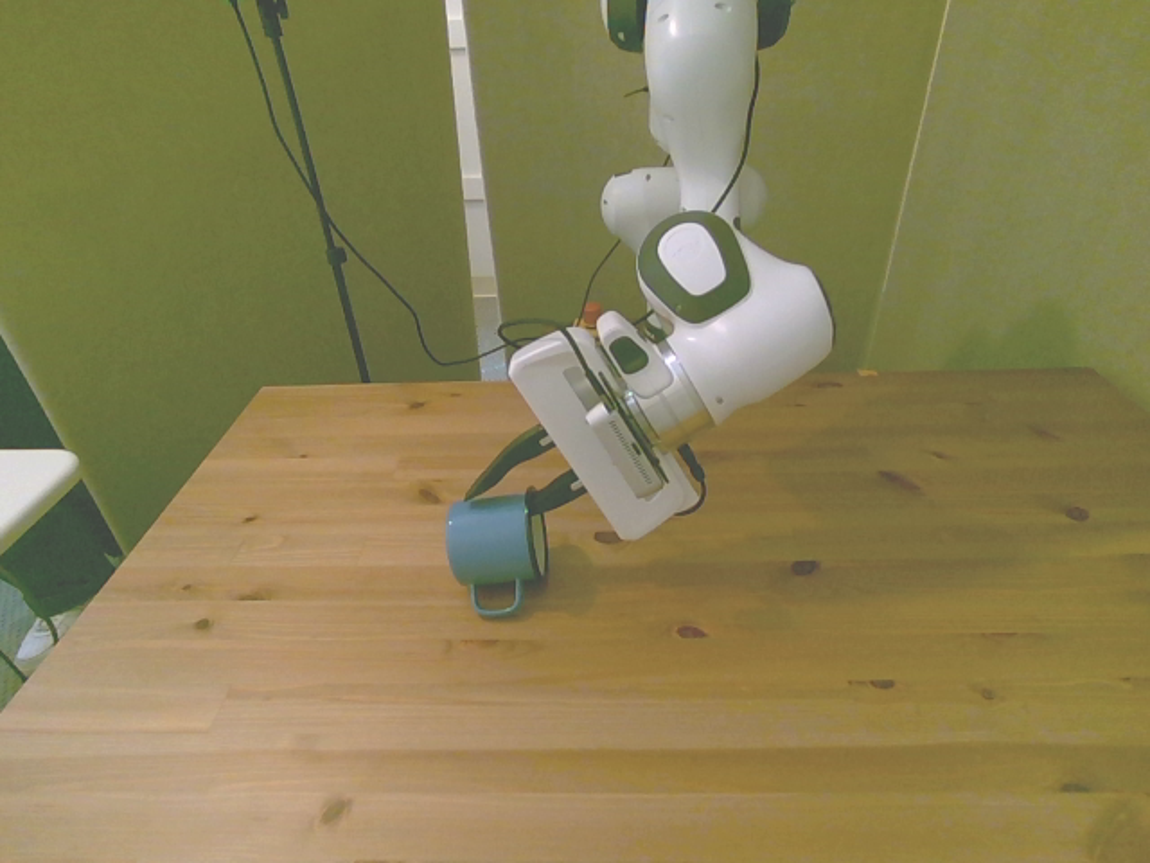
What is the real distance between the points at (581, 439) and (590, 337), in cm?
8.9
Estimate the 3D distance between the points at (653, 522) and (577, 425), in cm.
11.4
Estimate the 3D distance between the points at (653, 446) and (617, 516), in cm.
7.2
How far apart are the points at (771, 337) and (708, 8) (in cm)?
32.1
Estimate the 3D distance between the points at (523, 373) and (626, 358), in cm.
8.5
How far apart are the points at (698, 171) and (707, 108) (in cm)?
6.5
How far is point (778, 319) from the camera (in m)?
0.554
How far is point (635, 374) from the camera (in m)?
0.569
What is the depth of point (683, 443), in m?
0.596
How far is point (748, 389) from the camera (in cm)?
57.0
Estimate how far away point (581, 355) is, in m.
0.577
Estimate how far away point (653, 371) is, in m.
0.567
